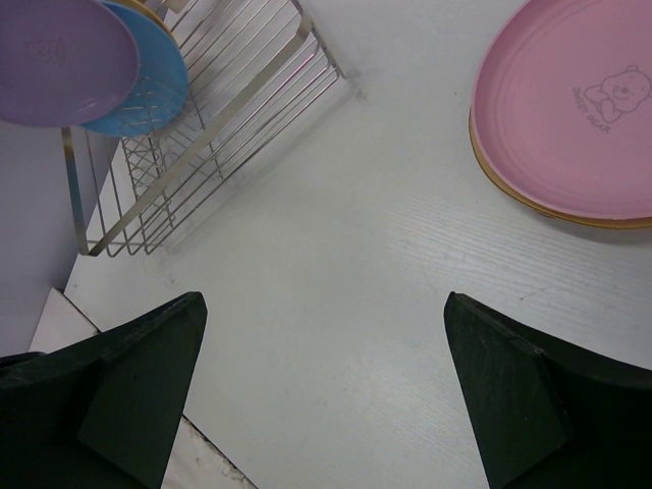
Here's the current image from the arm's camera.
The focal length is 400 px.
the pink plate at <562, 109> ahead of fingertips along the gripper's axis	19.8 cm.
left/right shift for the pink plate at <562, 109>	18.4 cm right.
